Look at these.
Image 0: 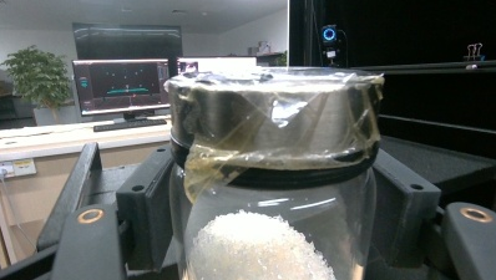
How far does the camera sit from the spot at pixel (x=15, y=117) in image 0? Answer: 4.380m
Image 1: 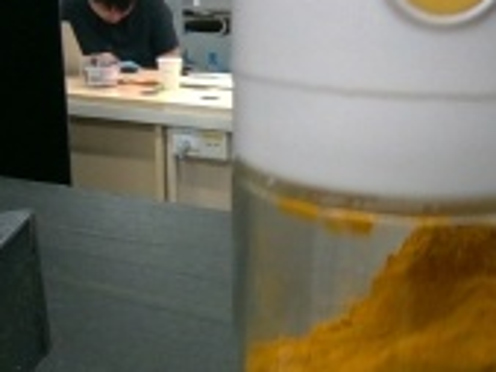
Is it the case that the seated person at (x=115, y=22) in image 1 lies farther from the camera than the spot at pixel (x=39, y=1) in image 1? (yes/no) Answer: yes
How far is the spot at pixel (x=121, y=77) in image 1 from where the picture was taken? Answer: 2.053m
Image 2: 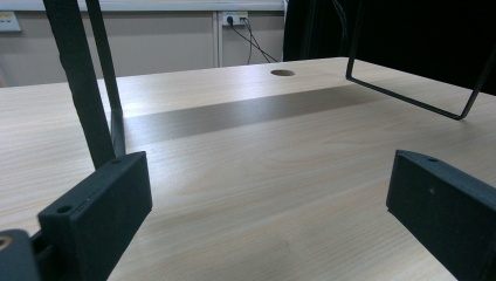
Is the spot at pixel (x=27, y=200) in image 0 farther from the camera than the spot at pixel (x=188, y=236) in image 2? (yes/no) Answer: yes
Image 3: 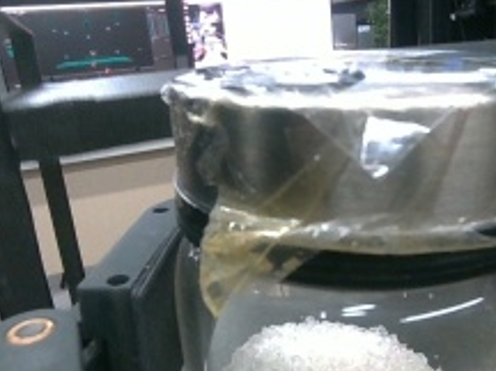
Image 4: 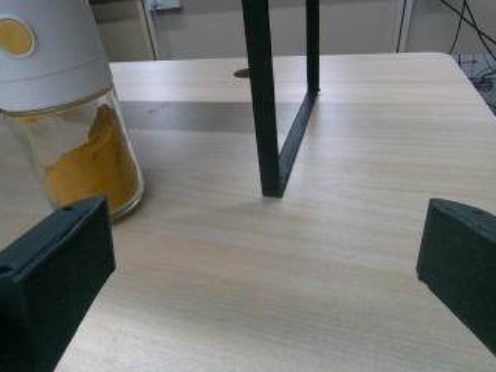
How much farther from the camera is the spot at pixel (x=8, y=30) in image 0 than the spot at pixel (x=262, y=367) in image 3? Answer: 4.054m
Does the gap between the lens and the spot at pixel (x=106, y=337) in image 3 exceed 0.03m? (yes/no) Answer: yes
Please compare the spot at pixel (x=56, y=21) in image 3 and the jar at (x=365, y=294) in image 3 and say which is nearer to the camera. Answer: the jar at (x=365, y=294) in image 3
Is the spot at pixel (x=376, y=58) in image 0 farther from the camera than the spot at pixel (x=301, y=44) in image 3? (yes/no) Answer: no
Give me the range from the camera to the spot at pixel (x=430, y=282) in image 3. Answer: 0.060m
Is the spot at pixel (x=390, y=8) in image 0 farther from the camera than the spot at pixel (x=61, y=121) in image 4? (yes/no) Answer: yes
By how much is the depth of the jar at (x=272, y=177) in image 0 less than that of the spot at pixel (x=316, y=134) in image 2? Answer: 0.281m
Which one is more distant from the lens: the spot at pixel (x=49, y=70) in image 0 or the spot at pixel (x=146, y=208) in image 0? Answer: the spot at pixel (x=49, y=70) in image 0
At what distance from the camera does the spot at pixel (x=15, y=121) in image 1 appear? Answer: 1.517m
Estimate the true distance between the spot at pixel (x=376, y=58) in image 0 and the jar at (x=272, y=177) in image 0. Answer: 1.260m
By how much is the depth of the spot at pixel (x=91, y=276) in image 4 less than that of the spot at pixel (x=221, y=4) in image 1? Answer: 4.433m
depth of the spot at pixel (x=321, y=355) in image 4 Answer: 0.149m
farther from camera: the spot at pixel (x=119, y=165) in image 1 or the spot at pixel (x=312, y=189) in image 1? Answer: the spot at pixel (x=119, y=165) in image 1
